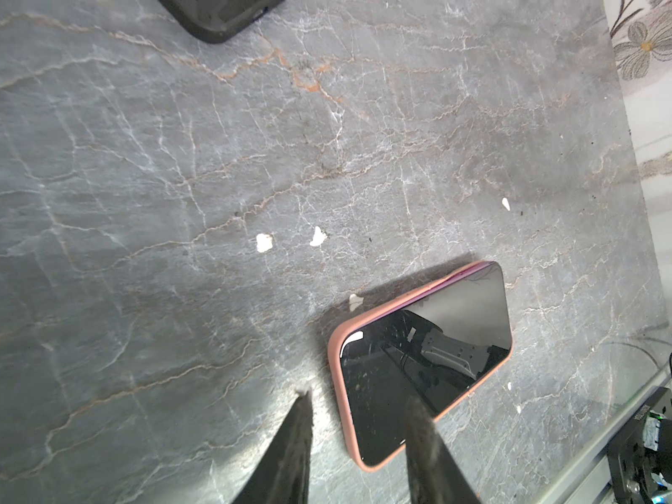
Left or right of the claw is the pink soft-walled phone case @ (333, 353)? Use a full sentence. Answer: Horizontally, the pink soft-walled phone case @ (333, 353) is offset from the gripper to the left.
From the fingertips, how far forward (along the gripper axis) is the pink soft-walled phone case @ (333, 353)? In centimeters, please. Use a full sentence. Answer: The remaining forward travel before the fingers are even with the pink soft-walled phone case @ (333, 353) is 4.3 centimetres.
